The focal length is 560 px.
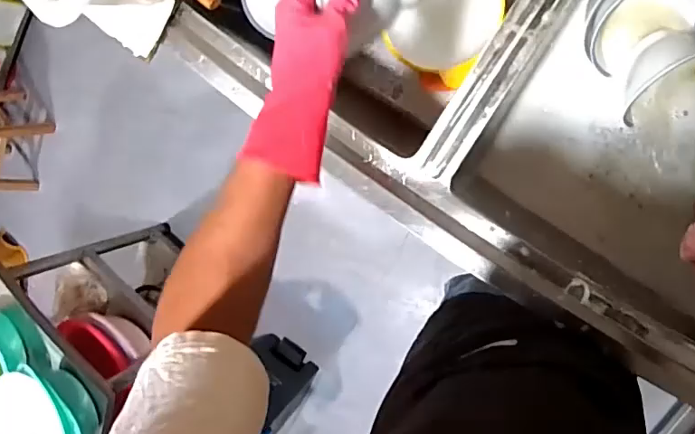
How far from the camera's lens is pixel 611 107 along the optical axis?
0.770 meters

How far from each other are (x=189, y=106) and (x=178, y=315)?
135.7cm

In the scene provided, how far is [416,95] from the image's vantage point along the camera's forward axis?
3.091ft

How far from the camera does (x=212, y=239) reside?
1.467ft

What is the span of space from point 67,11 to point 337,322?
124.3 cm

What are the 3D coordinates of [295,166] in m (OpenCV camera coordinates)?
(-0.043, -0.040, 0.457)

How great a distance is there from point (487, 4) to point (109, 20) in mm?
599

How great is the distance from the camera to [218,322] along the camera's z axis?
0.444 meters

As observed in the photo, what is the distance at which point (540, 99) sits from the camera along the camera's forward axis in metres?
0.799

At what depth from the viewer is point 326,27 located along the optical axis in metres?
0.447

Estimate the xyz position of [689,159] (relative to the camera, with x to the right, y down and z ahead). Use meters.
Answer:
(0.534, -0.079, 0.755)

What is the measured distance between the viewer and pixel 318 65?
1.471ft

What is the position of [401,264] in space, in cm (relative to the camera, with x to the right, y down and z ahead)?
(14.1, 12.6, 147.9)

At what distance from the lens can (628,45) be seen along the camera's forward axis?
0.743 m

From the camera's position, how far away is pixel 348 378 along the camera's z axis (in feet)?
5.530
